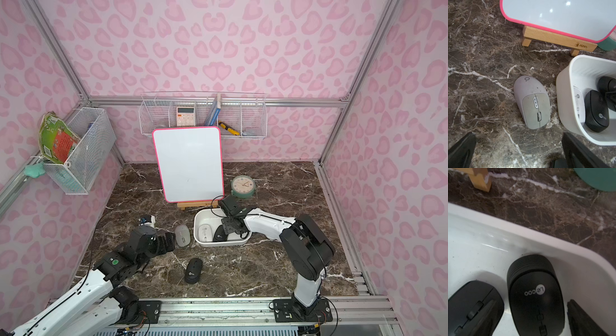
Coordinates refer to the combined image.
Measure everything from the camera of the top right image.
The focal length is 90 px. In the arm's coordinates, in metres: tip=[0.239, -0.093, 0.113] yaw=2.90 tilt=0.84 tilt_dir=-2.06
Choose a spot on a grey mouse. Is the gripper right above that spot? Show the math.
Grey mouse: at (532, 101)
Spot straight below the gripper: (505, 128)
Gap right in the image ≈ 0.043 m
Gap up in the image ≈ 0.044 m
Image right, in the arm's axes = (cos(yaw), sin(yaw)) = (cos(2.90), sin(2.90)) = (-0.971, 0.239)
Image up, in the arm's axes = (-sin(yaw), cos(yaw)) = (-0.239, -0.971)
Move = gap right × image right + gap up × image up = 0.043 × (-0.971, 0.239) + 0.044 × (-0.239, -0.971) = (-0.052, -0.032) m
Target = tip + move = (0.239, -0.093) + (-0.052, -0.032) = (0.187, -0.125) m
Length of the move = √((-0.052)² + (-0.032)²) = 0.061 m
Lined up (within 0.02 m)? 0.061 ≥ 0.02, so no
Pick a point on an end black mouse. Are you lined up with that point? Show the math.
End black mouse: at (609, 88)
Spot straight below the gripper: (505, 128)
Gap right in the image ≈ 0.265 m
Gap up in the image ≈ 0.086 m
Image right, in the arm's axes = (cos(yaw), sin(yaw)) = (cos(2.90), sin(2.90)) = (-0.971, 0.239)
Image up, in the arm's axes = (-sin(yaw), cos(yaw)) = (-0.239, -0.971)
Move = gap right × image right + gap up × image up = 0.265 × (-0.971, 0.239) + 0.086 × (-0.239, -0.971) = (-0.278, -0.020) m
Target = tip + move = (0.239, -0.093) + (-0.278, -0.020) = (-0.039, -0.113) m
Length of the move = √((-0.278)² + (-0.020)²) = 0.279 m
Lined up (within 0.02 m)? 0.279 ≥ 0.02, so no
